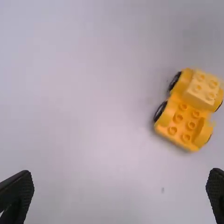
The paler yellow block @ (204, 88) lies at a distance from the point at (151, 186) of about twelve centimetres.
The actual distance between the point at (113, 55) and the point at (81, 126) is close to ten centimetres.
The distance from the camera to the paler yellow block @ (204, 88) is nineteen centimetres.
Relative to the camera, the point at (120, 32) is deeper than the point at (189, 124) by seven centimetres.
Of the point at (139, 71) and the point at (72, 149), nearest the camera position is the point at (72, 149).
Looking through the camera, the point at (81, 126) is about twenty centimetres away.
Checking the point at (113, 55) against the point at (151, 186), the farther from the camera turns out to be the point at (113, 55).
